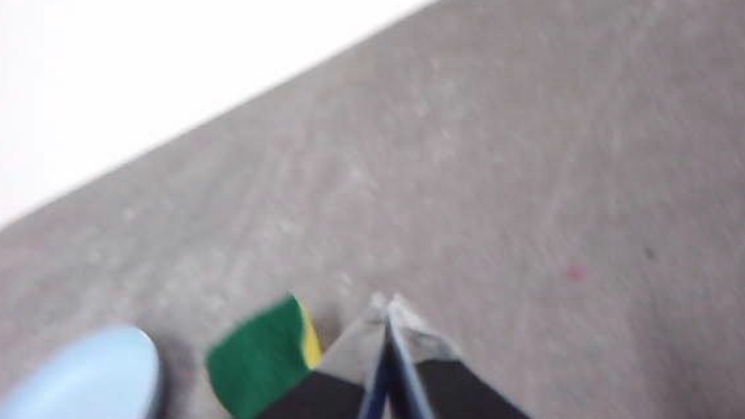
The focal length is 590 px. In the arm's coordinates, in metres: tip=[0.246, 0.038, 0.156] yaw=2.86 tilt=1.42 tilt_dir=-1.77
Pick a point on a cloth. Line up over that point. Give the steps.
Cloth: pixel (264, 373)
Spot straight below the gripper: below the image
Error right in the image ≈ -0.129 m
Error up in the image ≈ 0.126 m
Image right, in the arm's axes = (cos(yaw), sin(yaw)) = (cos(2.86), sin(2.86)) = (-0.961, 0.278)
Image up, in the arm's axes = (-sin(yaw), cos(yaw)) = (-0.278, -0.961)
Move = error right × image right + error up × image up = -0.129 × (-0.961, 0.278) + 0.126 × (-0.278, -0.961) = (0.089, -0.157) m
New position = tip + move = (0.246, 0.038) + (0.089, -0.157) = (0.335, -0.119) m
Distance to move = √(0.089² + (-0.157)²) = 0.180 m
Lined up to begin with (within 0.02 m)? 0.180 ≥ 0.02, so no
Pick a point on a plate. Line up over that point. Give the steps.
Plate: pixel (65, 401)
Spot straight below the gripper: below the image
Error right in the image ≈ -0.348 m
Error up in the image ≈ 0.213 m
Image right, in the arm's axes = (cos(yaw), sin(yaw)) = (cos(2.86), sin(2.86)) = (-0.961, 0.278)
Image up, in the arm's axes = (-sin(yaw), cos(yaw)) = (-0.278, -0.961)
Move = error right × image right + error up × image up = -0.348 × (-0.961, 0.278) + 0.213 × (-0.278, -0.961) = (0.275, -0.301) m
New position = tip + move = (0.246, 0.038) + (0.275, -0.301) = (0.521, -0.263) m
Distance to move = √(0.275² + (-0.301)²) = 0.408 m
Lined up to begin with (within 0.02 m)? 0.408 ≥ 0.02, so no
